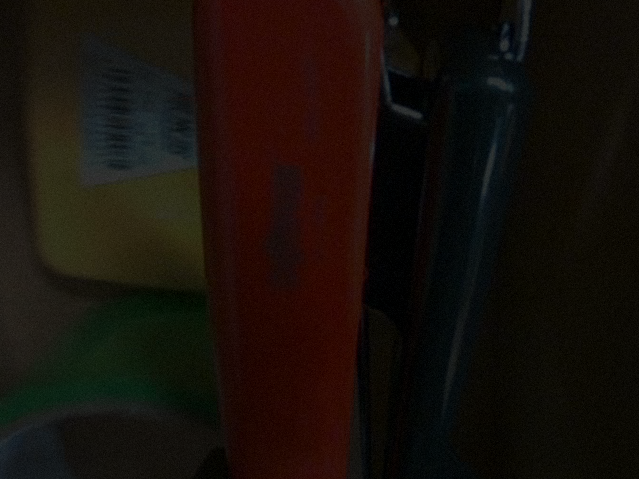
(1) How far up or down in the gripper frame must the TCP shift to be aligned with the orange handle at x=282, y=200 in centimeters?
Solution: Looks like 5.2 centimeters up.
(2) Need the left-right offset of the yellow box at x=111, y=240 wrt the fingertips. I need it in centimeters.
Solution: Just about 5.1 centimeters to the left.
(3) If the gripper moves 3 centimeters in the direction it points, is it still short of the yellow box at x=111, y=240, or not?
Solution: yes
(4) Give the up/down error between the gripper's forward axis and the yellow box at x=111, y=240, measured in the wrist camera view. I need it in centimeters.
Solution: You need 1.4 centimeters up.
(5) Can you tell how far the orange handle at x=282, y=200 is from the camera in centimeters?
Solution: 5.5 centimeters or so.
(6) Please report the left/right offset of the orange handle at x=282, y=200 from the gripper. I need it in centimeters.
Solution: 0.4 centimeters to the left or so.
